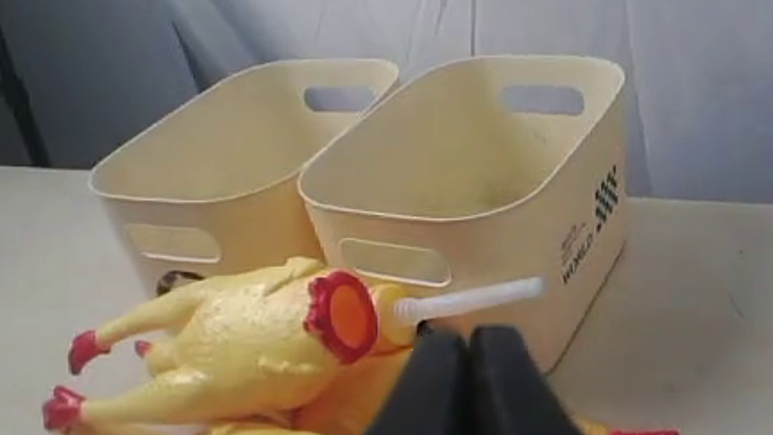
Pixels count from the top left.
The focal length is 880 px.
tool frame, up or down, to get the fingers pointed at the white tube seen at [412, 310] down
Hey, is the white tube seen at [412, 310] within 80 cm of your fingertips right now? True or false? true
